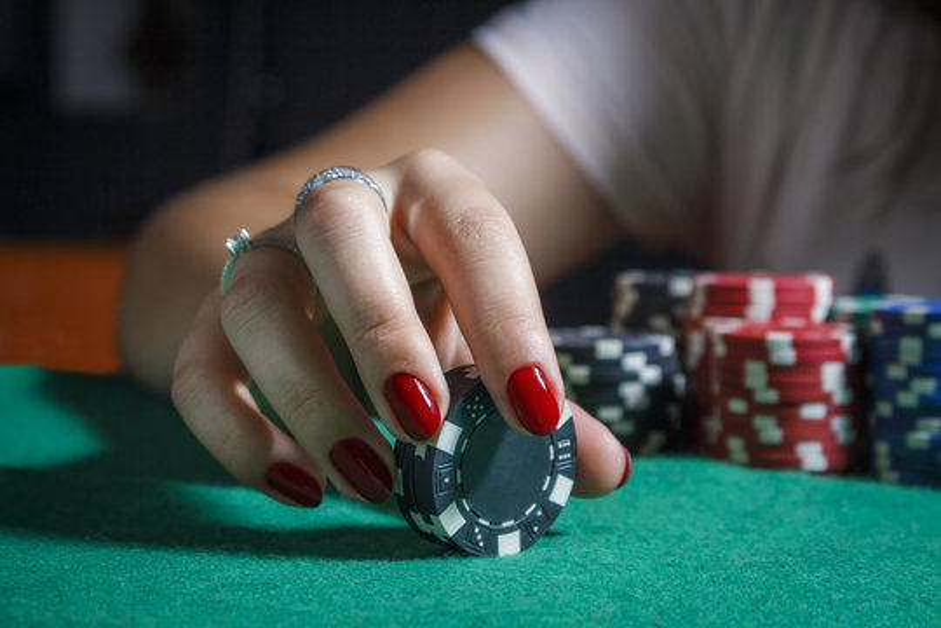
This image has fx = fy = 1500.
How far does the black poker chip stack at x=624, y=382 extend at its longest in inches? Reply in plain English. At full length, the black poker chip stack at x=624, y=382 measures close to 1.9in.
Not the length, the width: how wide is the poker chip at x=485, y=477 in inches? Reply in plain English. The poker chip at x=485, y=477 has a width of 1.5in.
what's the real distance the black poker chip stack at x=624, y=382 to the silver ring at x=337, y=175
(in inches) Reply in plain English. The distance from the black poker chip stack at x=624, y=382 to the silver ring at x=337, y=175 is 5.1in.
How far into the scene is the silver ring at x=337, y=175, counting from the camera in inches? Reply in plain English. Seen from the camera, the silver ring at x=337, y=175 lies at a depth of 13.1in.
